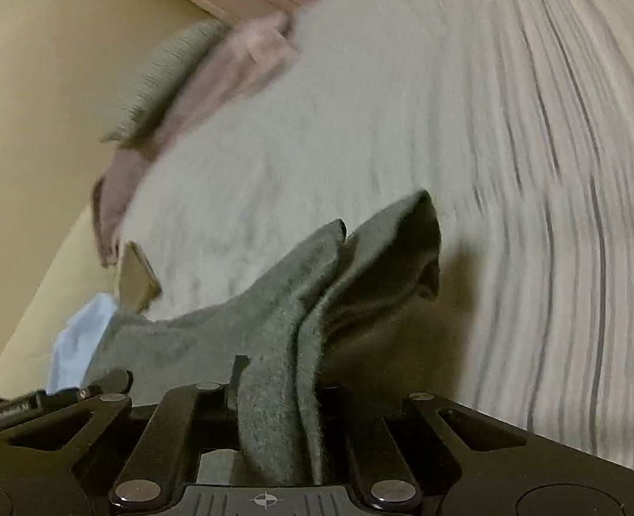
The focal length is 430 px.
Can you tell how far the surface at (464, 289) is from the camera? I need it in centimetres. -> It's roughly 17.3 cm from the lens.
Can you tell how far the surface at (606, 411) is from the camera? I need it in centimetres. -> It's roughly 9.6 cm from the lens.
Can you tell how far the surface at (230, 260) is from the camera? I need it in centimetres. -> It's roughly 46.9 cm from the lens.
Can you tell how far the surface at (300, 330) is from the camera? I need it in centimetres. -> It's roughly 10.9 cm from the lens.
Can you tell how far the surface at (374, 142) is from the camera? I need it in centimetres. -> It's roughly 32.2 cm from the lens.
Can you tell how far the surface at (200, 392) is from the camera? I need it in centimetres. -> It's roughly 9.1 cm from the lens.
